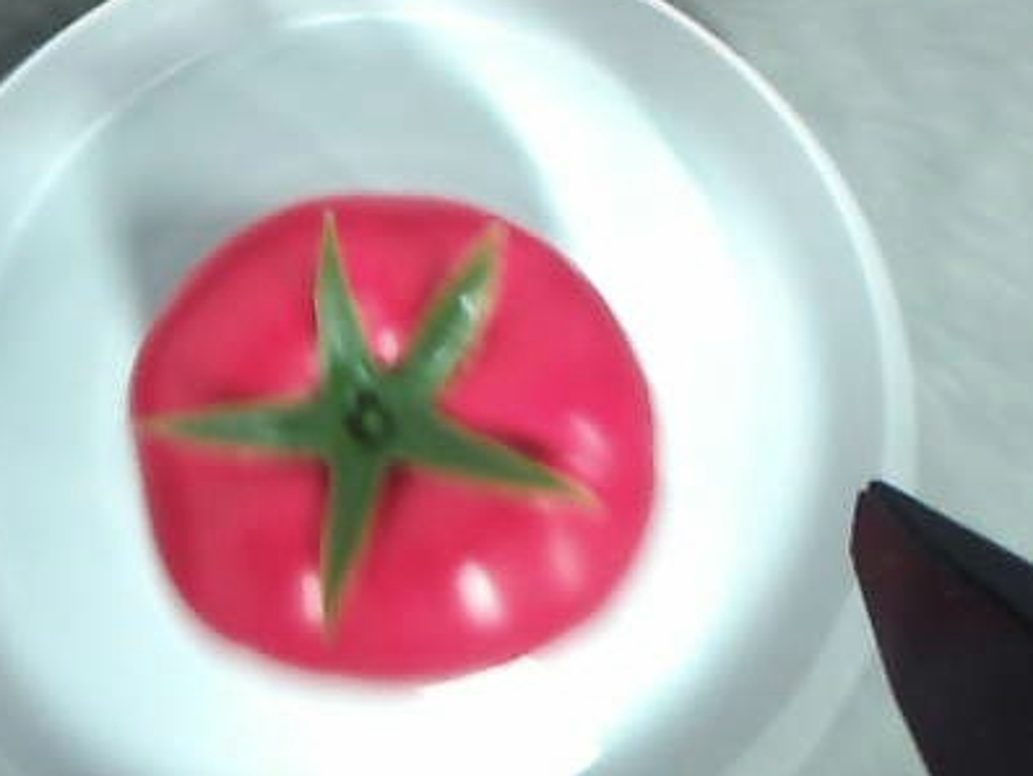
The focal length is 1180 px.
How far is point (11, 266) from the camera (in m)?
0.216
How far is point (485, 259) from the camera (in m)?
0.166
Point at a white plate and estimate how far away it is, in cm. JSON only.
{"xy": [498, 74], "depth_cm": 21.8}
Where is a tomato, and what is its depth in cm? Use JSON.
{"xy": [394, 404], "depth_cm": 16.2}
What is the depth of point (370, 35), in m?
0.216
